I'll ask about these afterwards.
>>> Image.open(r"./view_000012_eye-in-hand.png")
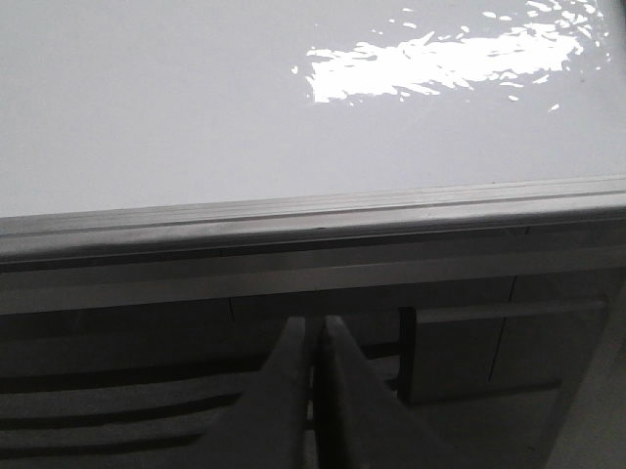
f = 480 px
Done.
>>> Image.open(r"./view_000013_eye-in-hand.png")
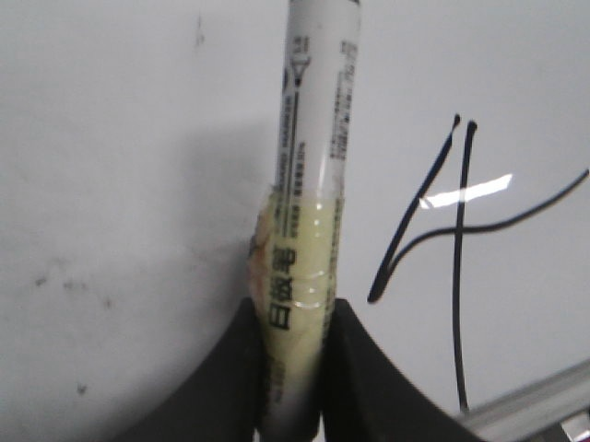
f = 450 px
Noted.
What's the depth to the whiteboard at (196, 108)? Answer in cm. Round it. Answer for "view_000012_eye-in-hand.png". 25 cm
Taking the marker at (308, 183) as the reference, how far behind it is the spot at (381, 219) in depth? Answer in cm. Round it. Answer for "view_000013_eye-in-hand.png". 8 cm
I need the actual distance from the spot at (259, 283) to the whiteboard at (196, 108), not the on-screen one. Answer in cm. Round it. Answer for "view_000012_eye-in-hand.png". 10 cm
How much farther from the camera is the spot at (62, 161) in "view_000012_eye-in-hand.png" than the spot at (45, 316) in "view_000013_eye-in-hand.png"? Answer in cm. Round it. 11 cm
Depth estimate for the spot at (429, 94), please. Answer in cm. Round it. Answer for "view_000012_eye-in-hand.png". 26 cm
